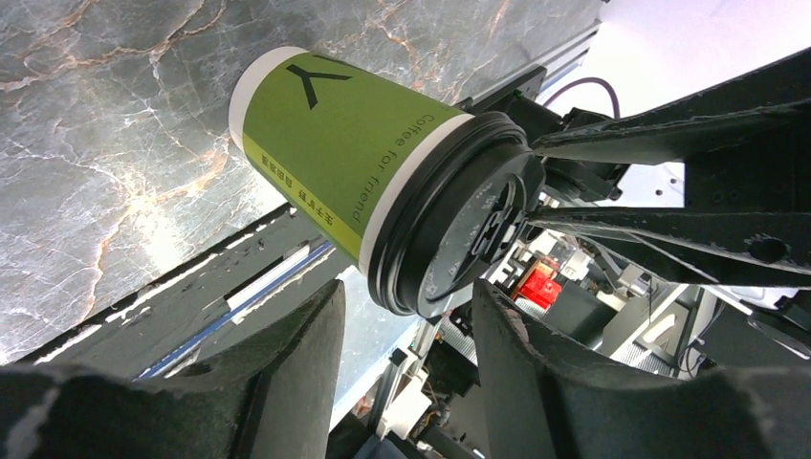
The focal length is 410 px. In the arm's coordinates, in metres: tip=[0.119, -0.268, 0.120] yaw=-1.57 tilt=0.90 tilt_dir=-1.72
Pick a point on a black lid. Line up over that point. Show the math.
Black lid: at (469, 196)
Going straight down, the gripper lands at: (353, 243)
Error right in the image ≈ 0.025 m
Error up in the image ≈ 0.030 m
Image right, in the arm's axes = (cos(yaw), sin(yaw)) = (cos(-1.57), sin(-1.57)) = (0.001, -1.000)
Image up, in the arm's axes = (-sin(yaw), cos(yaw)) = (1.000, 0.001)
Move = error right × image right + error up × image up = 0.025 × (0.001, -1.000) + 0.030 × (1.000, 0.001) = (0.030, -0.025) m
New position = tip + move = (0.119, -0.268) + (0.030, -0.025) = (0.149, -0.293) m
Length of the move = √(0.030² + (-0.025)²) = 0.039 m
Lined up already (within 0.02 m)? 0.039 ≥ 0.02, so no
